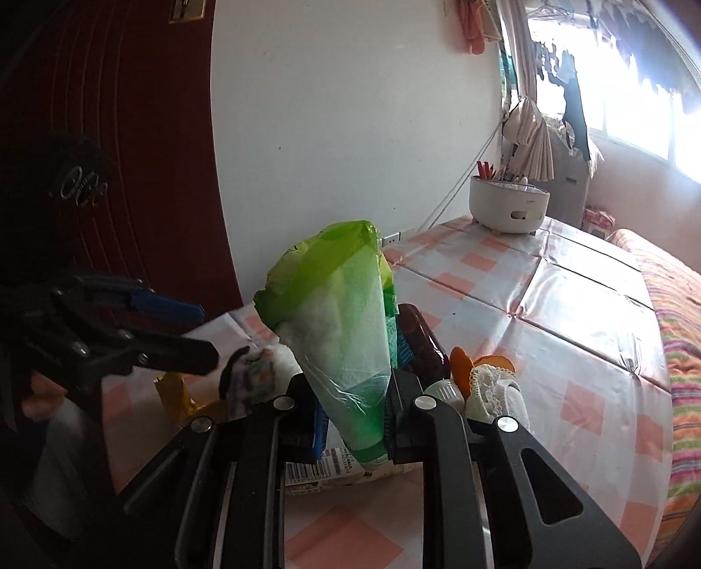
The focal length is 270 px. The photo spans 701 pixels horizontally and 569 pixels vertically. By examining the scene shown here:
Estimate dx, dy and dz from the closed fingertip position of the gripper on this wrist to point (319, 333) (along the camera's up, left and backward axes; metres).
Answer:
(0.023, 0.011, 0.051)

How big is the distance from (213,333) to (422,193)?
0.809 meters

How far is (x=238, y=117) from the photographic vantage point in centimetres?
40.3

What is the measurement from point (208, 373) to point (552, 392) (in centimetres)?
29.0

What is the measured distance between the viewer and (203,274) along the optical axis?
1.089 feet

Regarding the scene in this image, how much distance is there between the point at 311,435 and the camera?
0.237 feet

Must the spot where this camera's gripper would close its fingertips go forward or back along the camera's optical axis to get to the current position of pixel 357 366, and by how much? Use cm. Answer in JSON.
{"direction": "back", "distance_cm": 4.8}

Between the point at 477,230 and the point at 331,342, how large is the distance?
60.2cm

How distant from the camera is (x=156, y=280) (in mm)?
290

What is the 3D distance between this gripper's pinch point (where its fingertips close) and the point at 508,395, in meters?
0.120

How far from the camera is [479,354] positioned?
25.6 cm

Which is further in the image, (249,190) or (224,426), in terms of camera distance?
(249,190)

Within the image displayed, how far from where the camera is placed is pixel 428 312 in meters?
0.321

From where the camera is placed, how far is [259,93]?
40.3cm

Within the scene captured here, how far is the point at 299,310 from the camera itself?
8.0 centimetres

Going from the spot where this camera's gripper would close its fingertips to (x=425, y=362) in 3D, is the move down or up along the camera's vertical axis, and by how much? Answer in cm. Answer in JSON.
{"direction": "down", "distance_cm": 2.5}

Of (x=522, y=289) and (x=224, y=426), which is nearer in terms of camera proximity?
(x=224, y=426)

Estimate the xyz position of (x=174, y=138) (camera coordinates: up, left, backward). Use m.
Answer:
(0.178, 0.215, -0.234)

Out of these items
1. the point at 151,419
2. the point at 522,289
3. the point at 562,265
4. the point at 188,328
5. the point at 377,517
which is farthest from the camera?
the point at 562,265

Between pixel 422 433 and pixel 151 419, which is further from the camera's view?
pixel 151 419

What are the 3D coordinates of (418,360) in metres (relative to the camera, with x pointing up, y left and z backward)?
(-0.060, -0.053, -0.209)

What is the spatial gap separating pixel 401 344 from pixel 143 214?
0.331 metres

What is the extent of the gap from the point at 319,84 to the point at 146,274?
513 mm

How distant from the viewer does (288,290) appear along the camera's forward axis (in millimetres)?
82

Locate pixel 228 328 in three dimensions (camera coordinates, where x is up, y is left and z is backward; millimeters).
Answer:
(-49, 148, -295)

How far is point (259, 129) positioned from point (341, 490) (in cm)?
56.6

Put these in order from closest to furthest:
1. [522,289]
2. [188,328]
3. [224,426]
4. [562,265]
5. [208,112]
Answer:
[224,426]
[208,112]
[188,328]
[522,289]
[562,265]
